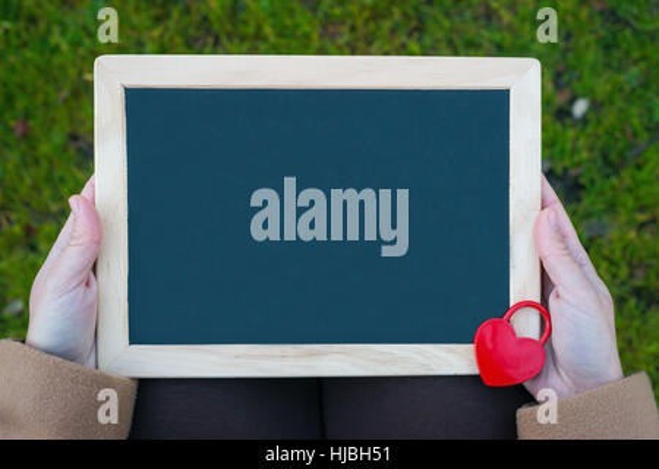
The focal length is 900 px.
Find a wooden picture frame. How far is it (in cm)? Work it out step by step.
Pixel: (300, 78)
Edges: (103, 227), (538, 170)
Apparent size = sqrt((538 - 103)^2 + (227 - 170)^2) = 439 px
True size: about 28.8 cm
Depth = focal length * true size / apparent size = 900 * 28.8 / 439 = 59.0 cm
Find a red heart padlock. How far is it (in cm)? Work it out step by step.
Pixel: (510, 349)
Edges: (483, 381), (544, 307)
Apparent size = sqrt((544 - 483)^2 + (381 - 307)^2) = 96 px
True size: about 6.3 cm
Depth = focal length * true size / apparent size = 900 * 6.3 / 96 = 59.1 cm
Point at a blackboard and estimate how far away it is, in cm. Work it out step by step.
Pixel: (346, 248)
Edges: (100, 210), (510, 207)
Apparent size = sqrt((510 - 100)^2 + (210 - 207)^2) = 410 px
True size: about 27.0 cm
Depth = focal length * true size / apparent size = 900 * 27.0 / 410 = 59.3 cm
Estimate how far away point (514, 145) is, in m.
0.591
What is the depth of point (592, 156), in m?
0.818
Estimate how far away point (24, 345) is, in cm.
59.2
